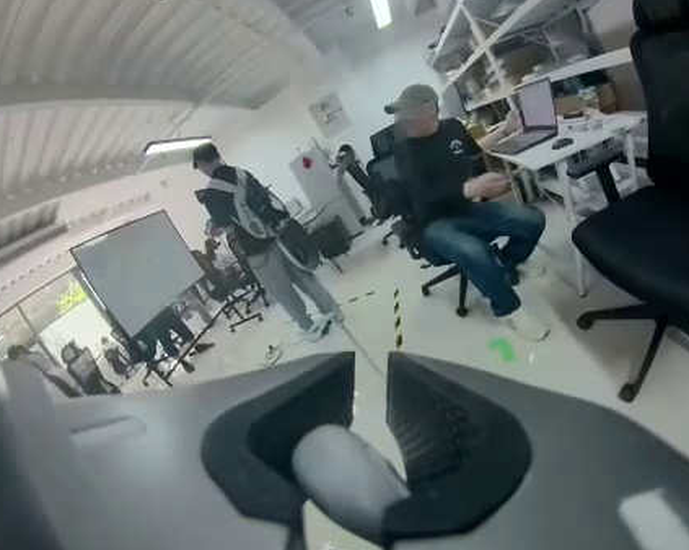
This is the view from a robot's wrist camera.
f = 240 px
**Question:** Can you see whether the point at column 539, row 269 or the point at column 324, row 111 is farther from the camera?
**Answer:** The point at column 324, row 111 is further.

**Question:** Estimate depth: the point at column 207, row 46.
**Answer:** Looks like 6.2ft.

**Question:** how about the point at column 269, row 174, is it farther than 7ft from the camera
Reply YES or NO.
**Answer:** YES

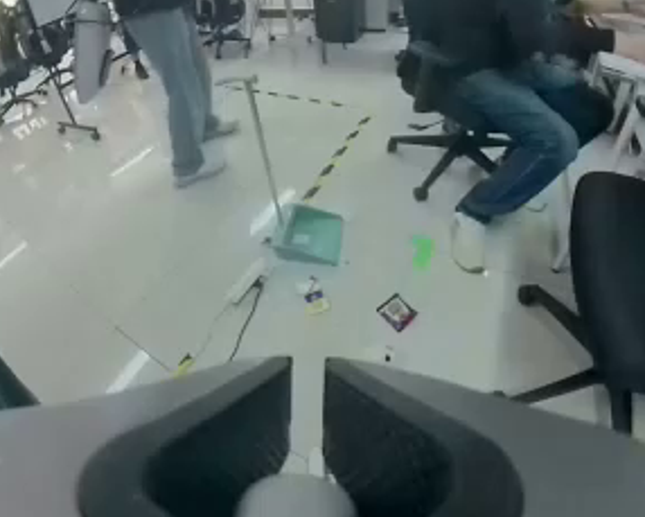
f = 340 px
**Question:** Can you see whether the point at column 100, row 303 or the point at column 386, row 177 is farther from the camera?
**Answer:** The point at column 386, row 177 is further.

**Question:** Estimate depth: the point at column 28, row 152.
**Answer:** Looks like 6.8ft.

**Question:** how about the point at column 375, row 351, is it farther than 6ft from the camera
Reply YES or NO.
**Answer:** NO

